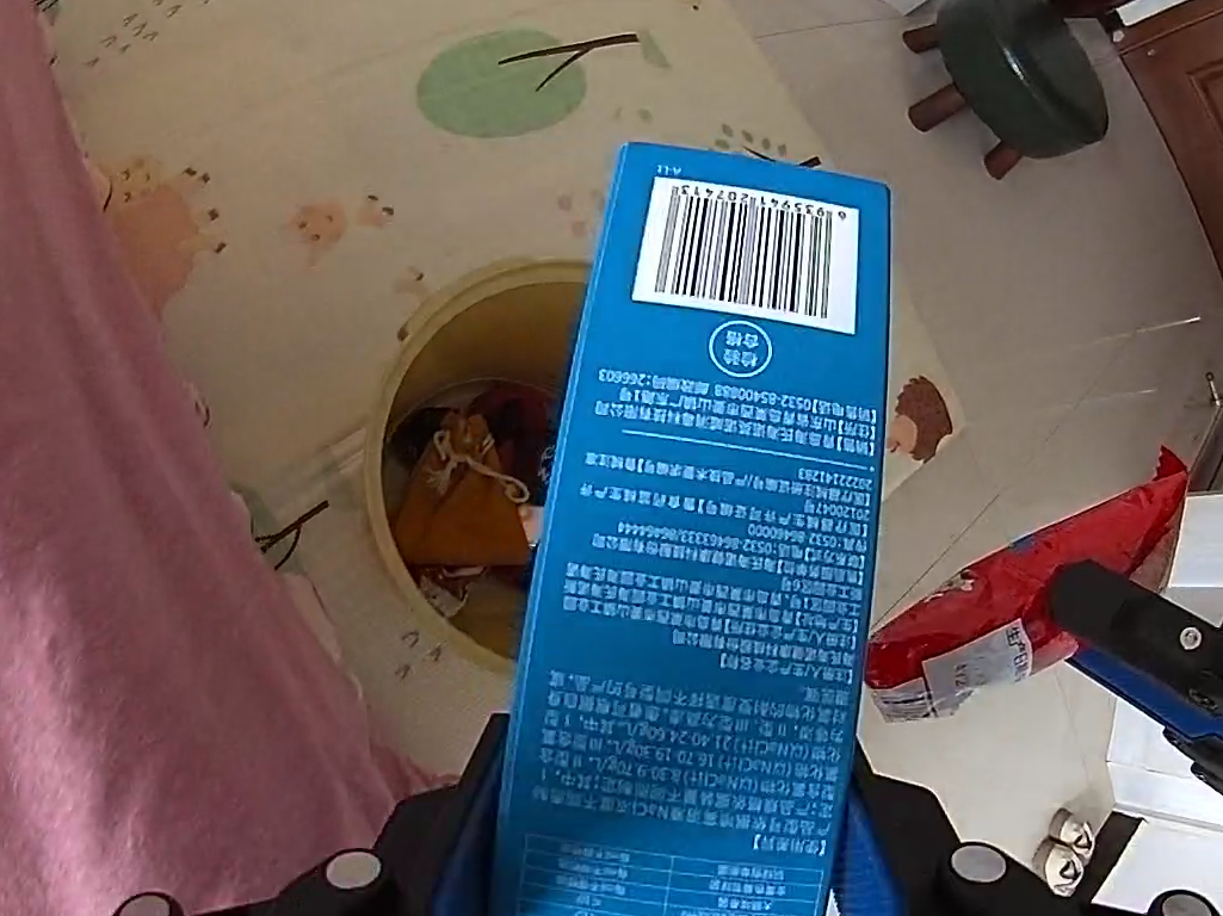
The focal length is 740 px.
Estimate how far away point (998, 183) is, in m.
1.114
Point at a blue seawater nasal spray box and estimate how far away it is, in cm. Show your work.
Pixel: (698, 658)
Endpoints: (517, 671), (855, 723)
Apparent span = sqrt((855 - 517)**2 + (723 - 671)**2) = 342 px
Physical span ~ 4.6 cm
Depth = focal length * physical span / apparent span = 740 * 4.6 / 342 = 10.0 cm
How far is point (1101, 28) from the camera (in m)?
1.468
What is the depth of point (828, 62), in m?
0.939
